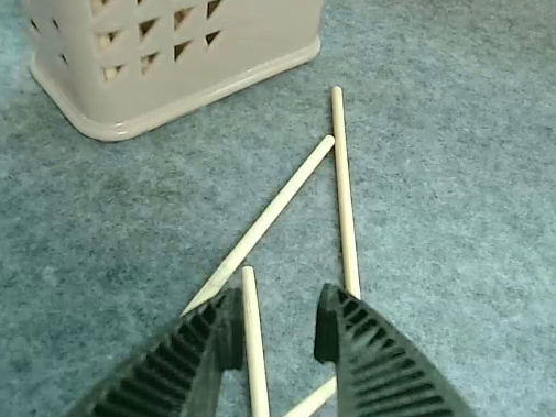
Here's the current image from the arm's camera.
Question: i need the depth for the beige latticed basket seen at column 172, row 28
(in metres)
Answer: 0.22

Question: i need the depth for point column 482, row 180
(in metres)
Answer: 0.27

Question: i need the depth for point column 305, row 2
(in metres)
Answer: 0.26

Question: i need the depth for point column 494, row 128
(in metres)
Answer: 0.30

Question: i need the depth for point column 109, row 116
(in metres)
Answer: 0.23

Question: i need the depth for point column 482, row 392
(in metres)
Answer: 0.19

